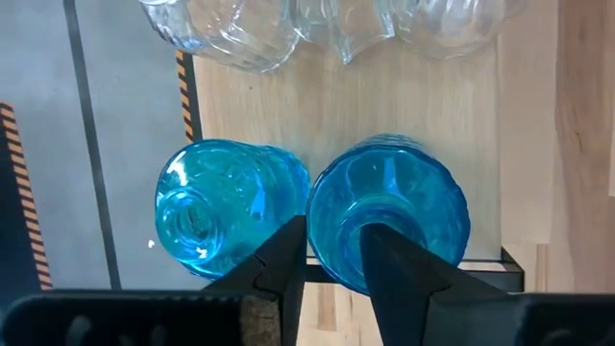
Seen from the gripper's frame, the fingertips reach the blue vase near [385, 184] by moving 1.6cm right, 1.7cm up and 0.2cm forward.
